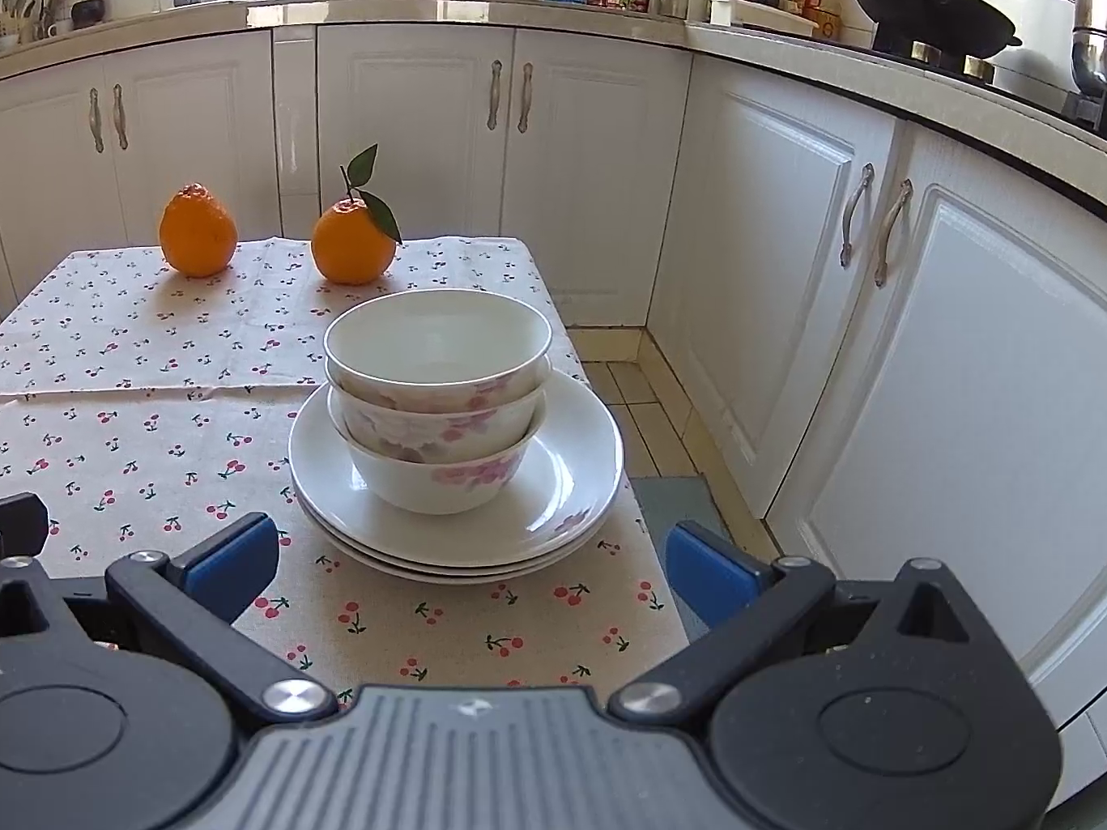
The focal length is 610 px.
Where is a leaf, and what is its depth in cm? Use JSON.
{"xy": [380, 213], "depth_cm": 53.2}
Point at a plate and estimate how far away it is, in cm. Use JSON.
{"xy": [564, 487], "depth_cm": 32.8}
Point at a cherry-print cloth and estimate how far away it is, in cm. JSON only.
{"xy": [137, 395], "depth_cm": 40.5}
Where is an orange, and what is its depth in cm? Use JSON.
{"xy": [195, 235], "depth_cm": 53.5}
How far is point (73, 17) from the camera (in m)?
1.16
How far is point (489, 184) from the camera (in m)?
1.20
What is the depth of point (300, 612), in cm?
27.5
